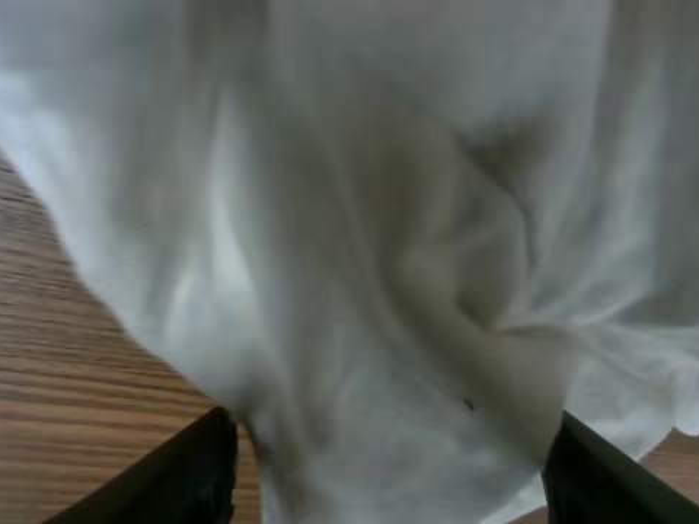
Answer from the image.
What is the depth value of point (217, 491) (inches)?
About 3.5 in.
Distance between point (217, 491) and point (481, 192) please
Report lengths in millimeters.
About 74 mm.
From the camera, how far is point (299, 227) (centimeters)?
About 8.8 cm.
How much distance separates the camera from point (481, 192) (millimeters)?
About 90 mm.
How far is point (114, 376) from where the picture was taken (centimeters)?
About 10.8 cm.
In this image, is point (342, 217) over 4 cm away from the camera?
Yes.
